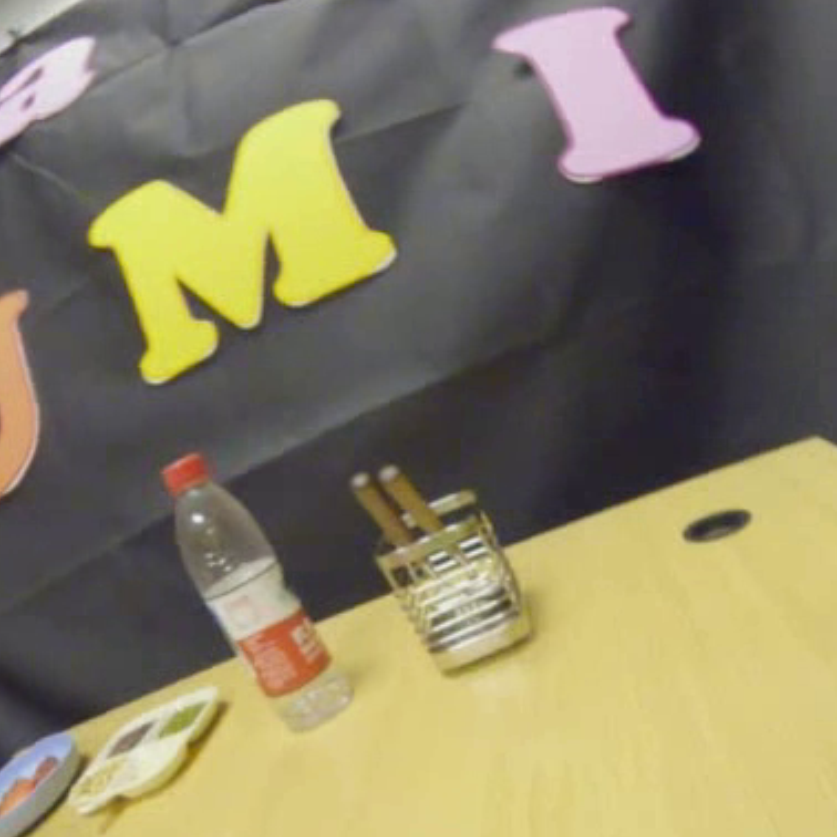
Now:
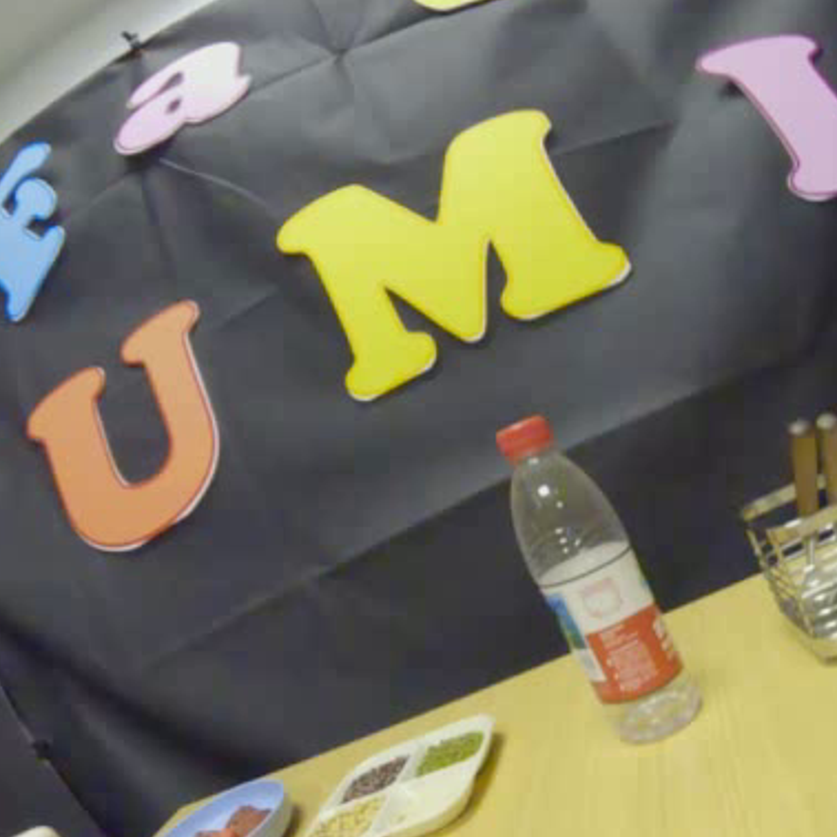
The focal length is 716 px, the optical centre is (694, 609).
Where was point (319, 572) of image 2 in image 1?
[120, 542]
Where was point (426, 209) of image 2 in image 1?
[215, 201]
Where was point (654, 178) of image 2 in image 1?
[432, 162]
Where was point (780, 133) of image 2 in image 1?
[561, 113]
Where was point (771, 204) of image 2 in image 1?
[539, 187]
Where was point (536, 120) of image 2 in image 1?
[326, 109]
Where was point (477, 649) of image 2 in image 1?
hidden
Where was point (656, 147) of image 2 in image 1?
[439, 130]
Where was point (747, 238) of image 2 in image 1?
[510, 222]
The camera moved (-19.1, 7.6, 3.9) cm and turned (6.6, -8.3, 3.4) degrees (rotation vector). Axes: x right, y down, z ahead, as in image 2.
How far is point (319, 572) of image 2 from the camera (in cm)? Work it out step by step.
In image 1: (120, 542)
Lens distortion: too large to triangulate
Depth ≈ 74.6 cm
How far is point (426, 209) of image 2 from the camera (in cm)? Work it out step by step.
In image 1: (215, 201)
Lens distortion: too large to triangulate
Depth ≈ 66.5 cm
